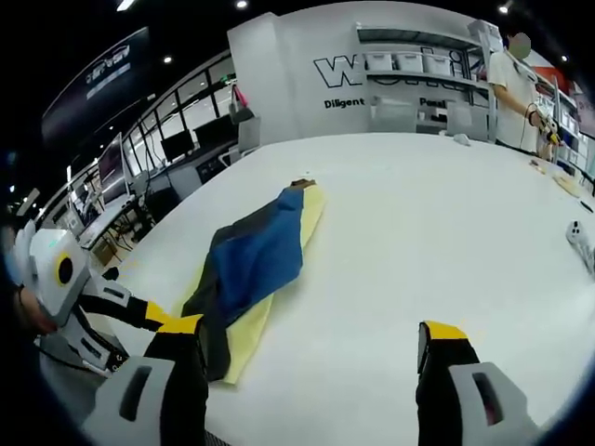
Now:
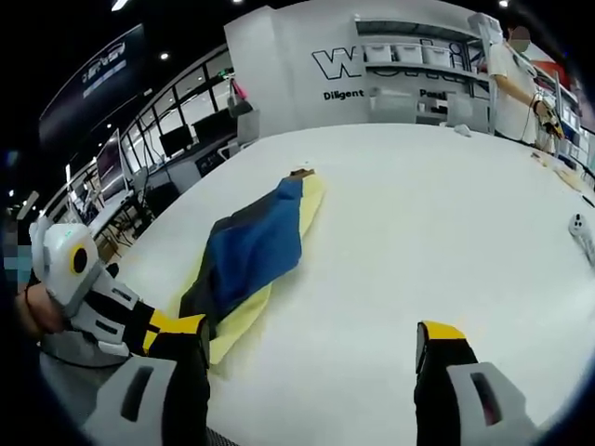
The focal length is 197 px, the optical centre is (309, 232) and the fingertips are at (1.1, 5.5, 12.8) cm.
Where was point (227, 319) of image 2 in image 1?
[230, 330]
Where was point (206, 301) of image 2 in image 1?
[209, 311]
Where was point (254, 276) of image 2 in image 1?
[256, 287]
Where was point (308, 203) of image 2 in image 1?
[309, 214]
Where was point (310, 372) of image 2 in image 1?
[313, 379]
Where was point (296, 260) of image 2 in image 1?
[297, 271]
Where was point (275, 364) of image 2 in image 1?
[278, 373]
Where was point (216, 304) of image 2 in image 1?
[219, 314]
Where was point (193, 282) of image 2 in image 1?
[194, 291]
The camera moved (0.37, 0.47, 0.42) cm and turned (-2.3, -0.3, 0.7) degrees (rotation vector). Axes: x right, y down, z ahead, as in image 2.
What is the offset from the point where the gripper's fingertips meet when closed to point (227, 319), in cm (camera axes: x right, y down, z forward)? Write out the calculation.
Match in image 1: (230, 330)
Lens distortion: too large to triangulate
Depth by eye: about 19.0 cm
Right of the camera: about -9.1 cm
Down from the camera: about 9.6 cm
From the fingertips = (right, down, depth) - fingertips = (-9.1, 9.6, 19.0) - (1.1, 5.5, 12.8) = (-10.2, 4.1, 6.2) cm
If I closed now, would that point be between the fingertips? no
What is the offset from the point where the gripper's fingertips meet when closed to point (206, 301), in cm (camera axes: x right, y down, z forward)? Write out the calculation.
Match in image 1: (209, 311)
Lens distortion: too large to triangulate
Depth by eye: about 19.2 cm
Right of the camera: about -11.6 cm
Down from the camera: about 7.8 cm
From the fingertips = (right, down, depth) - fingertips = (-11.6, 7.8, 19.2) - (1.1, 5.5, 12.8) = (-12.7, 2.3, 6.4) cm
If I closed now, would that point be between the fingertips? no
